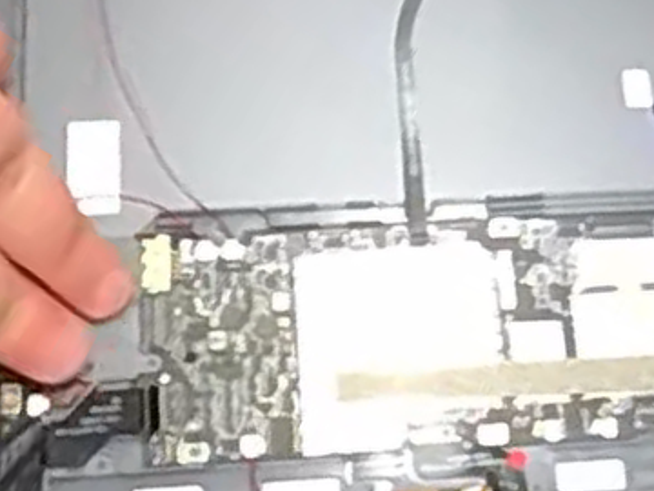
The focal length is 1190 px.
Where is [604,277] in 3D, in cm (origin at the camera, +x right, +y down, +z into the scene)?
(5.6, 0.6, 23.9)

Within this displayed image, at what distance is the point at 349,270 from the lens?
23.8cm

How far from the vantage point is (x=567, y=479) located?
230mm

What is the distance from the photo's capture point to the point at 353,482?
228mm

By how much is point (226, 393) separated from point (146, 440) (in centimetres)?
1.7

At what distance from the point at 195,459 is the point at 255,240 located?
1.75 inches

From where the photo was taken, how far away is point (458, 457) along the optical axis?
0.748ft

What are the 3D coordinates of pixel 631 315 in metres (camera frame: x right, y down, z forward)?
(0.061, 0.014, 0.237)

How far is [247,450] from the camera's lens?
228 millimetres

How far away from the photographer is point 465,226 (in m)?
0.243

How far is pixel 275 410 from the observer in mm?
231

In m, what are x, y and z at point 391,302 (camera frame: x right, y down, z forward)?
(0.013, 0.011, 0.237)

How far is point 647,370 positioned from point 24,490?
12.1 centimetres

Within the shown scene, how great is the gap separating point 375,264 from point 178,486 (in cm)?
5.7

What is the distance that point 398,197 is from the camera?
9.65 inches

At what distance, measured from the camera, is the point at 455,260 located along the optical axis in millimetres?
240

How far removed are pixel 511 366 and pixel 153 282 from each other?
7.2cm

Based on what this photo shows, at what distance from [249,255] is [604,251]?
7.2 cm
